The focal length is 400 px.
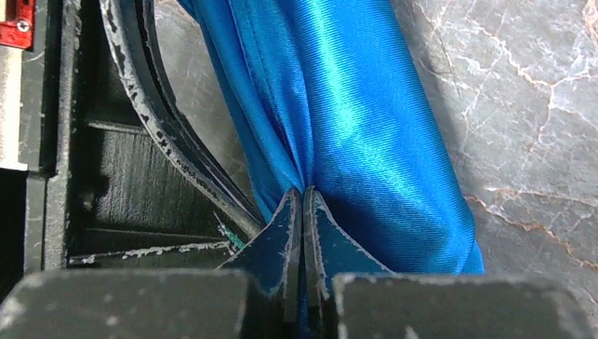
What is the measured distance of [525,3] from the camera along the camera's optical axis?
0.382ft

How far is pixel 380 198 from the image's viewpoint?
5.06 inches

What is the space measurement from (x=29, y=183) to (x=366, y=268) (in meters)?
0.084

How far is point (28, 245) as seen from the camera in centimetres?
10.5

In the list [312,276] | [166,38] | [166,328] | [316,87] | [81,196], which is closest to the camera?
[166,328]

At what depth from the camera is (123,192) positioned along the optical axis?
117mm

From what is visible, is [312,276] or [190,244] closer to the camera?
[312,276]

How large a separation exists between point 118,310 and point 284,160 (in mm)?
116

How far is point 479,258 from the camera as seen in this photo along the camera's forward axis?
128 millimetres

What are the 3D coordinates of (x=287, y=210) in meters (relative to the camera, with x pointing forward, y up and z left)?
(0.120, -0.012, 0.003)

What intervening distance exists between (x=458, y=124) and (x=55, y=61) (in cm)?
11.5

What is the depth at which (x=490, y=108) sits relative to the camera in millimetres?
124

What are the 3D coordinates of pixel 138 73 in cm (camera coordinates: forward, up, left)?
(10.0, 2.4, 4.0)

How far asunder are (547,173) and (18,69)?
14.2 centimetres

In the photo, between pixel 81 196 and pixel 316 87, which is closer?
pixel 81 196

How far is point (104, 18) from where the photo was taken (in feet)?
0.300

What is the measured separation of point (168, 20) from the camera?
186 mm

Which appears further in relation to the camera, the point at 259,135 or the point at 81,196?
the point at 259,135

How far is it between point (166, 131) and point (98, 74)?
2.2cm

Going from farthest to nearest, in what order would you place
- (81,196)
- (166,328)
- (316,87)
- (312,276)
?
(316,87), (81,196), (312,276), (166,328)

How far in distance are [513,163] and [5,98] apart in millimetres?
137

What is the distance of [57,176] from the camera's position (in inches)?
3.98

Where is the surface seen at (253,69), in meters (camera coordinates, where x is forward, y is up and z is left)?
(0.151, 0.038, 0.017)
